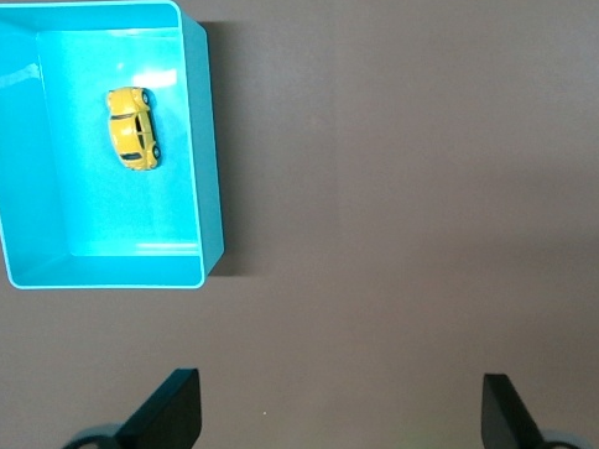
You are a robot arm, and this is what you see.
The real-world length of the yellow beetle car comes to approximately 10.2 cm.
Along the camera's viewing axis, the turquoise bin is 65.9 cm out.
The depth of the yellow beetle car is 59.3 cm.
